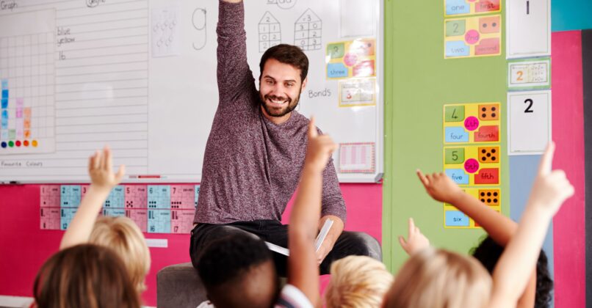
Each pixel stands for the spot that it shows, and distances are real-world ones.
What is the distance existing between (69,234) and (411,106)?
1845 millimetres

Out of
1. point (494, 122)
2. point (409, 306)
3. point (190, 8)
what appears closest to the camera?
point (409, 306)

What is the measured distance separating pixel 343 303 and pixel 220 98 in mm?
1203

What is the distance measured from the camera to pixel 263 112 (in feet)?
7.09

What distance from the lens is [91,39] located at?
130 inches

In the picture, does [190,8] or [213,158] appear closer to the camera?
[213,158]

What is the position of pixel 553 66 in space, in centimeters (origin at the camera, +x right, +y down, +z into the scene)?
(116, -40, 245)

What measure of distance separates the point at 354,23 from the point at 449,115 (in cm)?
65

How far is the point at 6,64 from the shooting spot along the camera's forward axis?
3.52m

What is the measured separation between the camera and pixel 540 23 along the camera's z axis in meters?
2.46

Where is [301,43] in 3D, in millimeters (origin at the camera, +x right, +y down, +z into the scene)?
(29, -572, 2811)

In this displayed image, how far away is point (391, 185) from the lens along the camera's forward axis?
2682 mm

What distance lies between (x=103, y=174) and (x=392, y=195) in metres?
1.75

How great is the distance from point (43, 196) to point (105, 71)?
35.3 inches

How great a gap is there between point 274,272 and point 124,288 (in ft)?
0.93

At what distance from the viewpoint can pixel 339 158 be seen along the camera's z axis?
2730mm

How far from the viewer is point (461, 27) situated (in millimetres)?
2582

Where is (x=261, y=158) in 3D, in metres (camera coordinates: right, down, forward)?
(-0.14, 0.02, 2.12)

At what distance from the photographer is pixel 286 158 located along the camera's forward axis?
7.13ft

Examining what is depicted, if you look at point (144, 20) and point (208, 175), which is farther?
point (144, 20)

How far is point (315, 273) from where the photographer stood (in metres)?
1.12

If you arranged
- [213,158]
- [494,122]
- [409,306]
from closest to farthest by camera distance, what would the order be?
[409,306] < [213,158] < [494,122]

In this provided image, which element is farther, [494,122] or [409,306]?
[494,122]
